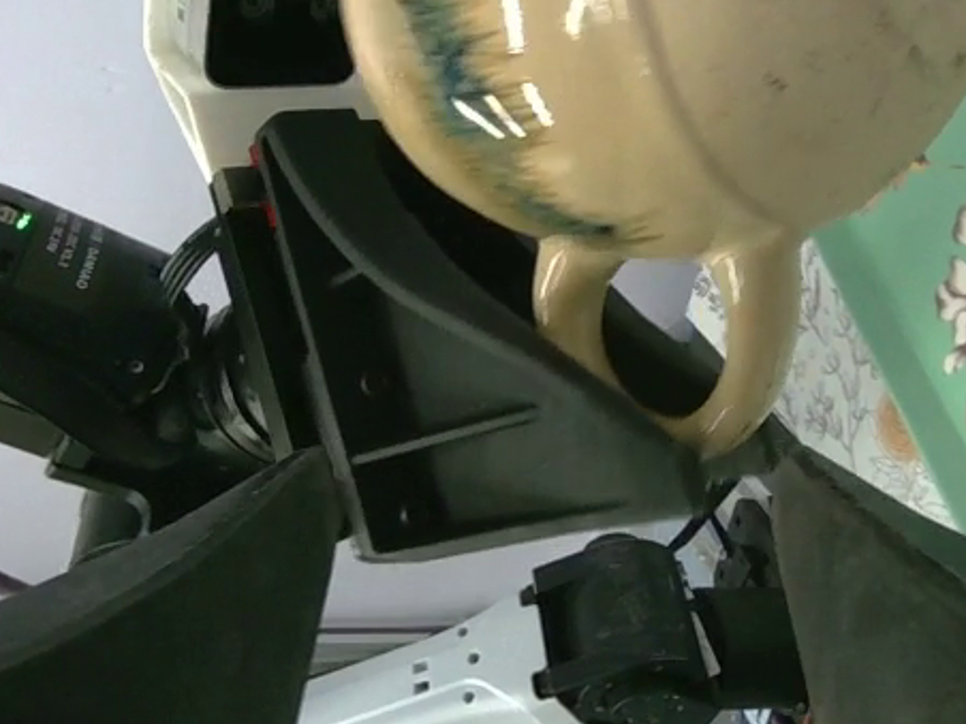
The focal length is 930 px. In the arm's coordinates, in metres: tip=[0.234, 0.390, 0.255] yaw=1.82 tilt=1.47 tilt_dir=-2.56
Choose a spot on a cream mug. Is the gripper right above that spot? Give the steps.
Cream mug: pixel (672, 9)
Spot straight below the gripper: (666, 470)
Gap right in the picture ≈ 0.057 m
Gap up in the picture ≈ 0.043 m
Picture right, in the arm's axes = (cos(yaw), sin(yaw)) = (cos(1.82), sin(1.82)) = (-0.247, 0.969)
Picture up, in the arm's axes = (-sin(yaw), cos(yaw)) = (-0.969, -0.247)
Move = gap right · picture right + gap up · picture up = 0.057 · (-0.247, 0.969) + 0.043 · (-0.969, -0.247) = (-0.056, 0.045) m
Goal = tip + move = (0.234, 0.390) + (-0.056, 0.045) = (0.178, 0.435) m
Distance to move = √((-0.056)² + 0.045²) = 0.072 m
Lined up (within 0.02 m)? 0.072 ≥ 0.02, so no
